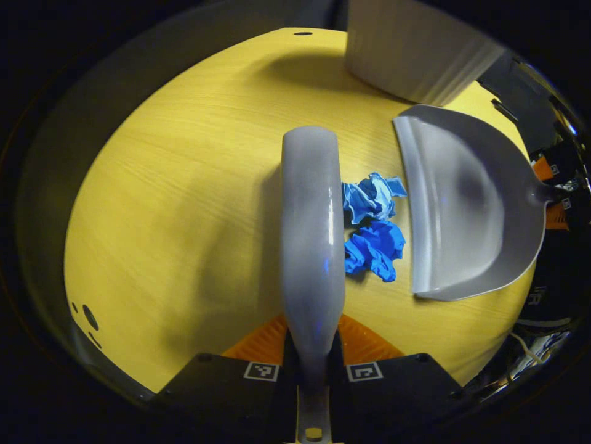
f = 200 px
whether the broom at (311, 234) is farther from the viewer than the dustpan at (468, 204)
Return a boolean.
False

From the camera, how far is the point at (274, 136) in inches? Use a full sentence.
The distance between the lens and the point at (274, 136) is 6.7 in.

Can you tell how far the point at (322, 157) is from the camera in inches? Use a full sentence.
From the lens, the point at (322, 157) is about 4.5 in away.

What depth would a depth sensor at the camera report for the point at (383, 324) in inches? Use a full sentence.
The estimated depth of the point at (383, 324) from the camera is 5.6 in.

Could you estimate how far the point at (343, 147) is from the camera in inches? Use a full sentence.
From where the picture was taken, the point at (343, 147) is about 6.7 in away.

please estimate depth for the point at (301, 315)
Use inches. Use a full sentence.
From the viewpoint of this photo, the point at (301, 315) is 3.8 in away.

